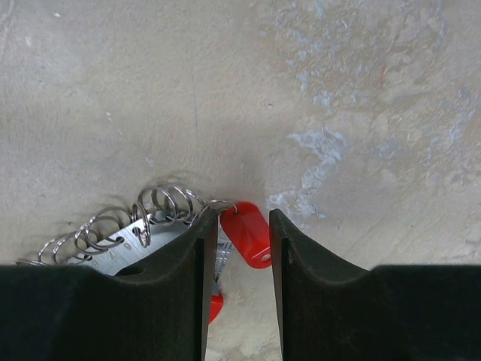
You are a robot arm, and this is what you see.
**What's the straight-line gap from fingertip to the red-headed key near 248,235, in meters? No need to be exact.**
0.01 m

